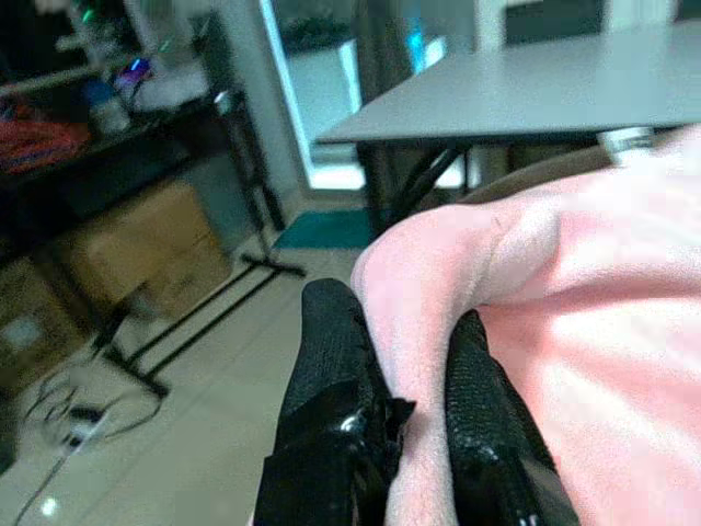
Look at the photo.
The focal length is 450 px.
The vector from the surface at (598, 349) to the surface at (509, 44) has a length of 119 centimeters.
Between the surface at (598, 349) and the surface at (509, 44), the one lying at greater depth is the surface at (509, 44).
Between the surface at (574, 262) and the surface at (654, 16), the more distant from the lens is the surface at (654, 16).
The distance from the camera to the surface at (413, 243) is 8 centimeters.
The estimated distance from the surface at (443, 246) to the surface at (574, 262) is 5 centimeters.
